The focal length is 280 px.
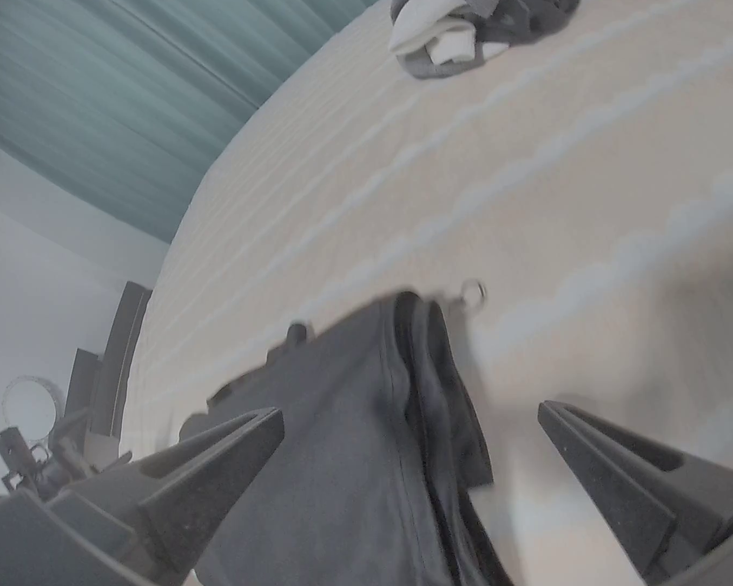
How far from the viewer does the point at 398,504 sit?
0.318 feet

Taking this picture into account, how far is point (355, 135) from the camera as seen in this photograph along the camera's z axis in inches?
10.94

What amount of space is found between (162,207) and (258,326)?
239.0 cm

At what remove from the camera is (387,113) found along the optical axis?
25.2 centimetres

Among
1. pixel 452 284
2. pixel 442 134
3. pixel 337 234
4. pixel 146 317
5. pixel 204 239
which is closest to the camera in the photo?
pixel 452 284

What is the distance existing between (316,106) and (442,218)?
423 mm

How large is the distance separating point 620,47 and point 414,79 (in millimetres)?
202

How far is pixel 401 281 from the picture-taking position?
0.537 ft

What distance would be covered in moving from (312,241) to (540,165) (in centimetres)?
19.1

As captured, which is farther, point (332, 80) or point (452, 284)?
point (332, 80)

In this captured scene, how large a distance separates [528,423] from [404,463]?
0.051 metres

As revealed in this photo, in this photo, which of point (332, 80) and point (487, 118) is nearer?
point (487, 118)

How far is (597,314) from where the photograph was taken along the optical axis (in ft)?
0.289

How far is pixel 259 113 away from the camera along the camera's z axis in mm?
983

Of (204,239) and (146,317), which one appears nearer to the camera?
(204,239)

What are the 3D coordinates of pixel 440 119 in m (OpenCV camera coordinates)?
(0.056, -0.137, 0.192)

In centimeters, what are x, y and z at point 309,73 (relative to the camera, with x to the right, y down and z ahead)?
(-18.9, -64.2, 68.9)

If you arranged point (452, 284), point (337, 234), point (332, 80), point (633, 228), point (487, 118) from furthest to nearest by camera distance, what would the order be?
point (332, 80)
point (337, 234)
point (487, 118)
point (452, 284)
point (633, 228)

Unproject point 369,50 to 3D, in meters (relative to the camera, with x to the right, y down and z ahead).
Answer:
(-0.008, -0.435, 0.403)

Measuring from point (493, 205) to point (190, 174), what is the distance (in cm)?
220.0

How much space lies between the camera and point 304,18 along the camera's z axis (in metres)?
0.955

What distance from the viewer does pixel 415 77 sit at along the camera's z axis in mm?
237

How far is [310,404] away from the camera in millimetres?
146
